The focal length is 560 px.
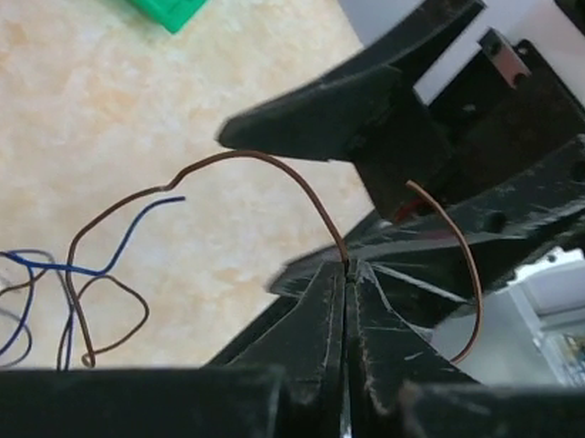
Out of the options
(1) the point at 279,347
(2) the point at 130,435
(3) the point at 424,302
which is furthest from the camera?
(3) the point at 424,302

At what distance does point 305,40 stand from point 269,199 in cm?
22.5

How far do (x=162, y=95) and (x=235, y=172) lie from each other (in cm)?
9.1

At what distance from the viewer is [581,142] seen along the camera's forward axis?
7.01 inches

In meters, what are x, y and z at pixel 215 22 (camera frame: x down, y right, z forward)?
(-0.195, -0.075, 0.551)

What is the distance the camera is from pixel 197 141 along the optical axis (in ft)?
1.609

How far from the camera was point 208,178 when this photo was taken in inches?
19.17

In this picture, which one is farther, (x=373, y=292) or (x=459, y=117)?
(x=459, y=117)

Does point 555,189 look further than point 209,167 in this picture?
No

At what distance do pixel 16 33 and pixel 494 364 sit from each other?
0.624m

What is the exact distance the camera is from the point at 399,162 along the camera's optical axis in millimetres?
252

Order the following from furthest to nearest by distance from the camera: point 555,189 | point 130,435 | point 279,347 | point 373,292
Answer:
1. point 555,189
2. point 373,292
3. point 279,347
4. point 130,435

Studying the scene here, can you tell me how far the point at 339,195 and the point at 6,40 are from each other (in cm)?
33.4

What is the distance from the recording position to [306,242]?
545 mm

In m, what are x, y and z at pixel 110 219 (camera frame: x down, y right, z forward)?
(0.000, -0.131, 0.415)

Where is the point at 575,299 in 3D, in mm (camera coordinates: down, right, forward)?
(120, 420, 791)

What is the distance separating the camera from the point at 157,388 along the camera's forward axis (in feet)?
0.114

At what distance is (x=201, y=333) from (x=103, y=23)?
0.263 m

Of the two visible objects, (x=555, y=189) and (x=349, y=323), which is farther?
(x=555, y=189)

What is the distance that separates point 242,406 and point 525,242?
181mm

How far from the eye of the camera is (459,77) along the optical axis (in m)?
0.240

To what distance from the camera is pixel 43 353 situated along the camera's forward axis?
1.179 feet

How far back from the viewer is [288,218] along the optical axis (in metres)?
0.537
